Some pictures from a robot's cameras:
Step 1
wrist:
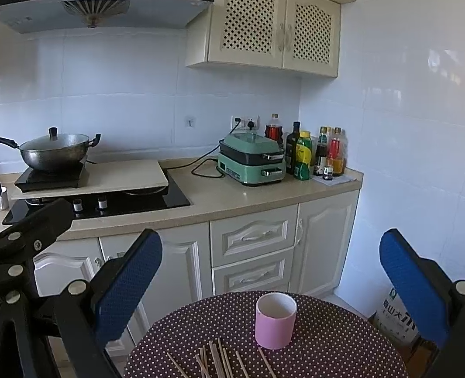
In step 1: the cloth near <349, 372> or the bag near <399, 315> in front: The cloth.
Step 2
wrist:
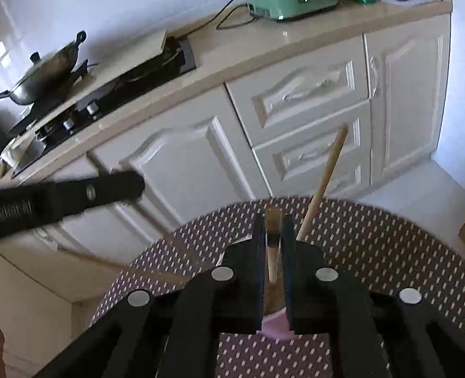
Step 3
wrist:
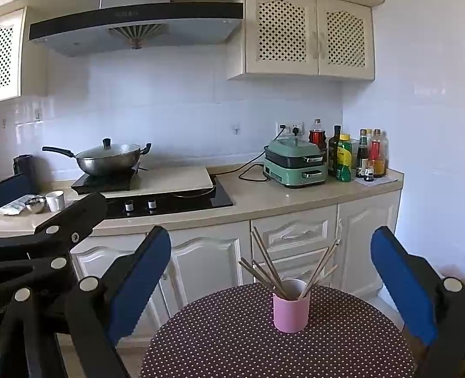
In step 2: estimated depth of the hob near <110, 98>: 705 mm.
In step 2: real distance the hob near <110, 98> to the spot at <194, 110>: 288 mm.
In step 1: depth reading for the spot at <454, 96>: 731 mm.
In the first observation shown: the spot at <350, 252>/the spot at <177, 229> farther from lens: The spot at <350, 252>.
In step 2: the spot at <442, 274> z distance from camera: 224 mm.
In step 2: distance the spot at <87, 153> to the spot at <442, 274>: 778 mm.
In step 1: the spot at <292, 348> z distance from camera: 499 mm.
